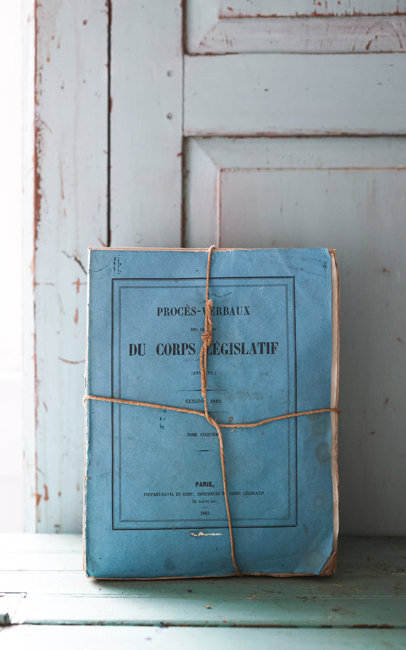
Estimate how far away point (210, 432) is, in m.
0.53
